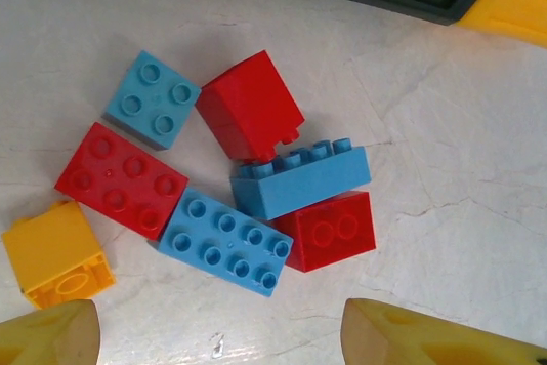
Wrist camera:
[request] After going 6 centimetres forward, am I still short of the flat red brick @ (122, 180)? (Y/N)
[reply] Y
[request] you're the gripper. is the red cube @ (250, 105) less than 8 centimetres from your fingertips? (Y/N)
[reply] N
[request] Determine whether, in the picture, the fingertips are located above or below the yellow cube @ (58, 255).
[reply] below
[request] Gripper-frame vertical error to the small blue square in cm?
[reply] 2.4 centimetres up
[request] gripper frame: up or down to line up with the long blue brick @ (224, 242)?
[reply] down
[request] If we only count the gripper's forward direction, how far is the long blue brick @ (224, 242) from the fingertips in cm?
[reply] 8.5 centimetres
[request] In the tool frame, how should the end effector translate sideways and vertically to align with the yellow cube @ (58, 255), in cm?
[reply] 6.0 centimetres left, 2.4 centimetres down
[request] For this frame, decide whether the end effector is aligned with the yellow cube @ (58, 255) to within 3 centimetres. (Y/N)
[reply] N
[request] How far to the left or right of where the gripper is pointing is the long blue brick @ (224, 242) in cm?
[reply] 0.3 centimetres right
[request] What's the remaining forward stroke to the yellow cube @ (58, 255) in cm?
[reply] 5.4 centimetres
